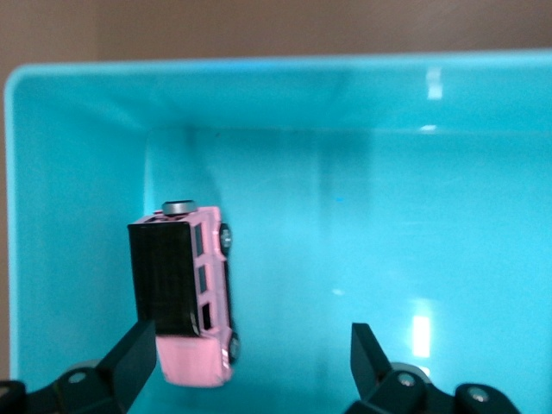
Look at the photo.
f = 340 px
- Measure the width of the pink jeep toy located at <185, 293> from the image. Report lengths in m. Leave out the unit.
= 0.061
- What's the biggest dimension of the pink jeep toy located at <185, 293> in m? Leave out the unit.
= 0.126
- Distance between the pink jeep toy located at <185, 293> and the cyan bin located at <78, 103> please
Report lengths in m. Leave out the unit.
= 0.121
- Report the depth value at the pink jeep toy located at <185, 293>. Report lengths in m. Leave out the unit.
= 0.196
